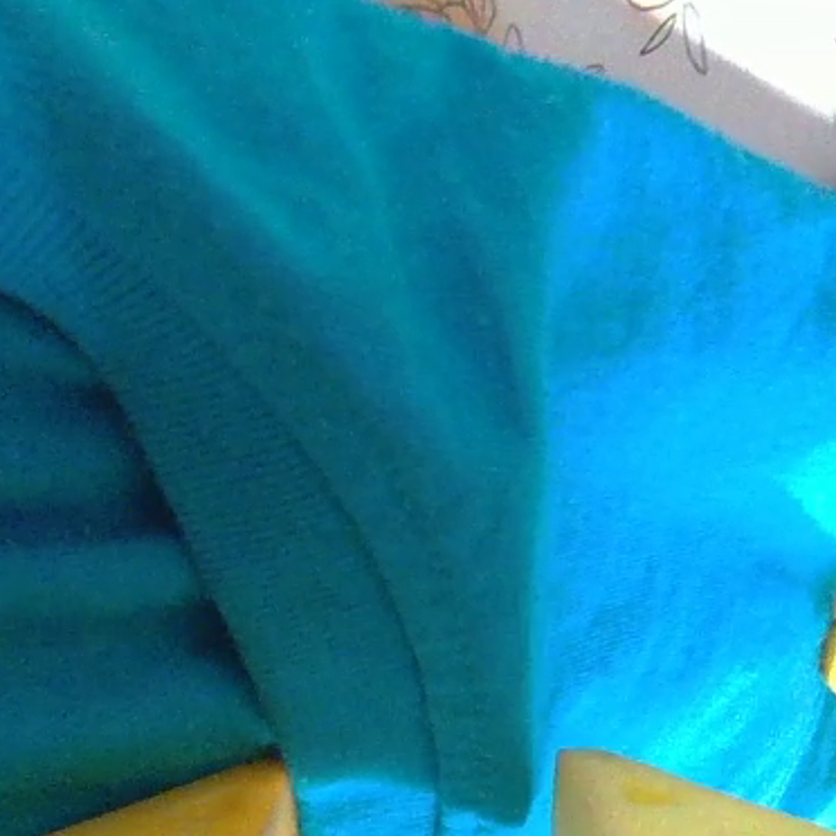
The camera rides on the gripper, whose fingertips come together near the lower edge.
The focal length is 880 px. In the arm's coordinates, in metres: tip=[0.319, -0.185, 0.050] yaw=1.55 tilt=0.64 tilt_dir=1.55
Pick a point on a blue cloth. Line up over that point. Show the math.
Blue cloth: at (223, 365)
Going straight down, the gripper lands at: (416, 783)
Gap right in the image ~ -0.014 m
Gap up in the image ~ 0.050 m
Image right, in the arm's axes = (cos(yaw), sin(yaw)) = (cos(1.55), sin(1.55)) = (0.021, 1.000)
Image up, in the arm's axes = (-sin(yaw), cos(yaw)) = (-1.000, 0.021)
Move = gap right * image right + gap up * image up = -0.014 * (0.021, 1.000) + 0.050 * (-1.000, 0.021) = (-0.050, -0.013) m
New position = tip + move = (0.319, -0.185) + (-0.050, -0.013) = (0.269, -0.198) m
Distance to move = sqrt((-0.050)**2 + (-0.013)**2) = 0.052 m
Lined up to begin with (within 0.02 m)? 0.052 >= 0.02, so no
